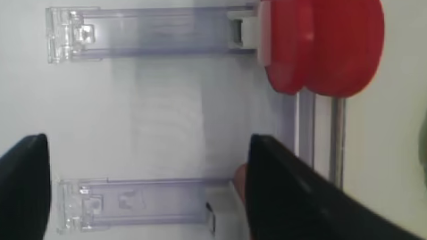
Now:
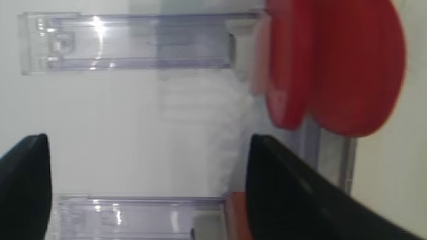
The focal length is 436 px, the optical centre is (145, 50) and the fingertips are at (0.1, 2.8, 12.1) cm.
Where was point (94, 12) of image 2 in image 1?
[111, 7]
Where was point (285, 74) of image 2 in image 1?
[286, 49]
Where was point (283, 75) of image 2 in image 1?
[284, 50]
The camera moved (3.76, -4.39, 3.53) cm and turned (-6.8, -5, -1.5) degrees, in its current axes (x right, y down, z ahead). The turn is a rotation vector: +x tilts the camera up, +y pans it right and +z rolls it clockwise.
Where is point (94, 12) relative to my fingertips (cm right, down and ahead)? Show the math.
Same point in image 1: (111, 7)
Lens distortion: small
Corrected for the turn = (111, 7) rotated by (6.8, 5, 1.5) degrees = (151, -46)
Disparity in y = -46 - 12 = -58 px
Pixels from centre = -46 - 50 = -96 px
Depth = (focal length * move down - pixels from centre * move ahead) / disparity = (436 * (-4.39) - (-96) * 3.53) / (-58) = (-1914.04 - (-338.88)) / (-58) = -1575.16 / (-58) = 27.2 cm
Right of the camera = (x - centre x) * depth / focal length = (94 - 145) * 27.2 / 436 = -3.2 cm
Down from the camera = (y - centre y) * depth / focal length = (12 - 50) * 27.2 / 436 = -2.4 cm
From the fingertips = (right, down, depth) - fingertips = (-3.2, -2.4, 27.2) - (0.1, 2.8, 12.1) = (-3.3, -5.2, 15.1) cm
Between the fingers? no
